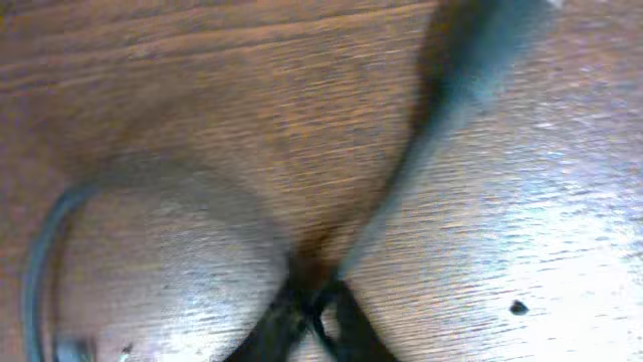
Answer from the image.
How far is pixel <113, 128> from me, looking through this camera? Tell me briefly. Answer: From the lens, pixel <113, 128> is about 0.093 m away.
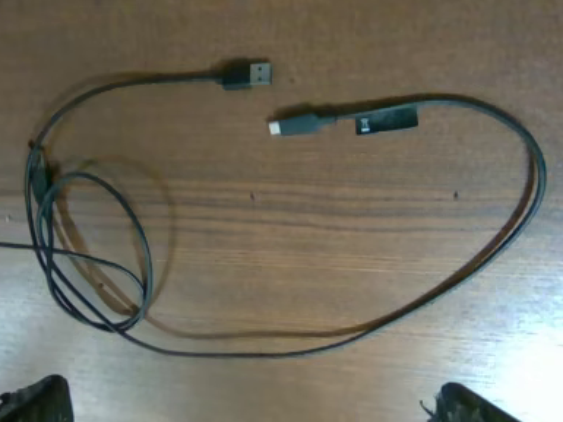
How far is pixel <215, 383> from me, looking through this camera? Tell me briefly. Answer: From the lens, pixel <215, 383> is about 0.360 m away.
